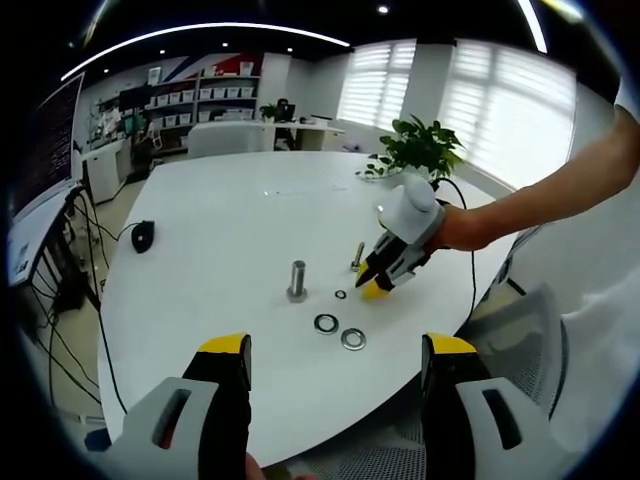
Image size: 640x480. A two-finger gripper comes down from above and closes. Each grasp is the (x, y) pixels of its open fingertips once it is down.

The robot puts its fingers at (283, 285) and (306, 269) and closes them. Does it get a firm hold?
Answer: Yes

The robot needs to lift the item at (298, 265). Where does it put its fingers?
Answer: [[284, 278], [310, 281]]

